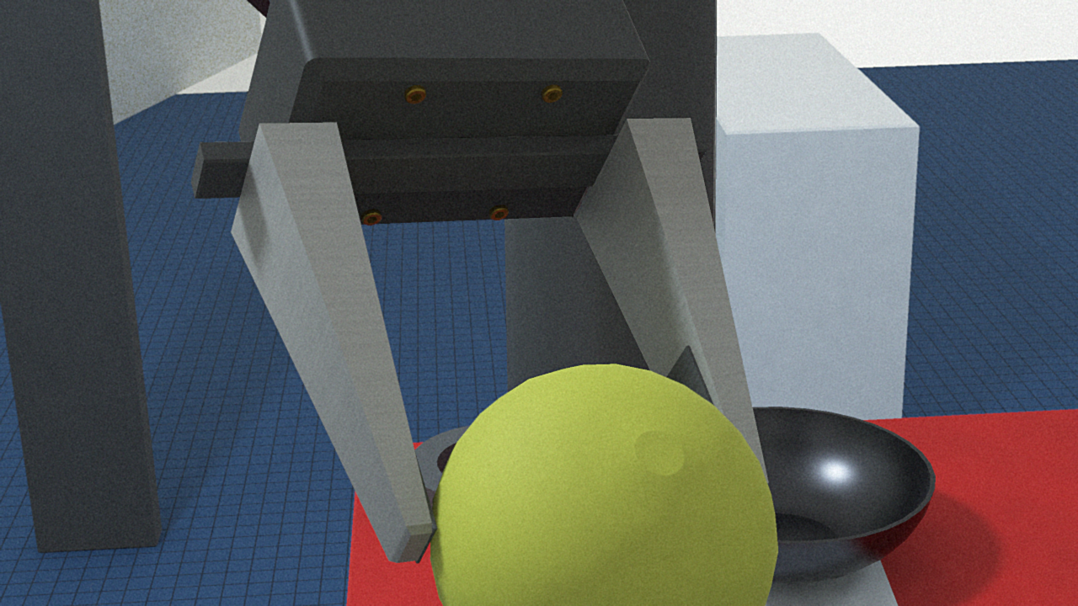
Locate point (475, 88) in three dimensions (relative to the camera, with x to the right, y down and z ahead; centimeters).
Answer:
(-1.5, -4.9, 38.3)

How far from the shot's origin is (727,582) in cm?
31.5

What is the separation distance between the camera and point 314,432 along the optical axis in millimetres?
3051

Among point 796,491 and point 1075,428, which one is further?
point 1075,428

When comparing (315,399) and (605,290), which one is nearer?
(315,399)

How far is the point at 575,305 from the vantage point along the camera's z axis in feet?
2.032

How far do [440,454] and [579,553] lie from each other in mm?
808

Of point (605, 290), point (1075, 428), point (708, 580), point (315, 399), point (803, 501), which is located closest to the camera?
point (708, 580)

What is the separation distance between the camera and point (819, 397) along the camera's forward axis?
9.088ft

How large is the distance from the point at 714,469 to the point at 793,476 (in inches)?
30.69

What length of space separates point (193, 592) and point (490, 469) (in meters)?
2.312

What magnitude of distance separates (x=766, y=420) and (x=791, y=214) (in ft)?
5.217

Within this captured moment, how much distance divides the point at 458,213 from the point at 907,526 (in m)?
0.602

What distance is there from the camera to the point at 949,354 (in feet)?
10.875

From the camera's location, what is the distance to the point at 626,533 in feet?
1.010

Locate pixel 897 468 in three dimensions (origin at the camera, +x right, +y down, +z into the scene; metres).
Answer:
(0.224, 0.104, 1.046)

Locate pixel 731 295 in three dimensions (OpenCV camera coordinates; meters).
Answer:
(0.310, -0.012, 2.694)

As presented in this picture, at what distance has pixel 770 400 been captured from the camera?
2.766 m

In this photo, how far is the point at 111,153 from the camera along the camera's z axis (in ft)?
8.014

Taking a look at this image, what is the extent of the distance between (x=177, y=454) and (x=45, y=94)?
81.8cm

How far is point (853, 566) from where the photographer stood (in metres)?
0.953

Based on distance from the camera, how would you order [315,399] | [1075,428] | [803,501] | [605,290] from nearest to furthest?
[315,399] < [605,290] < [803,501] < [1075,428]

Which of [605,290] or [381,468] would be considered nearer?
[381,468]
